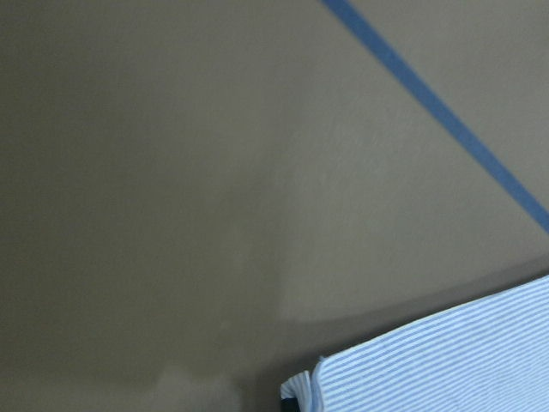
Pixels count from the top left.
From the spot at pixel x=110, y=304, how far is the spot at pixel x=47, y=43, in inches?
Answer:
Roughly 3.6 inches.
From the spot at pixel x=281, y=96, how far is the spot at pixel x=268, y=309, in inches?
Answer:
Roughly 3.5 inches.
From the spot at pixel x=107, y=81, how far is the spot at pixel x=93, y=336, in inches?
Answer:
Roughly 3.6 inches.
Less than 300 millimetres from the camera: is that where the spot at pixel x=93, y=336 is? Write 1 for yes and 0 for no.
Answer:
1
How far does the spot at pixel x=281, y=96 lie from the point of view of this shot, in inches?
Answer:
Around 6.6 inches.
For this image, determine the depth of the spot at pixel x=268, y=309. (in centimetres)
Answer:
16.5 centimetres.
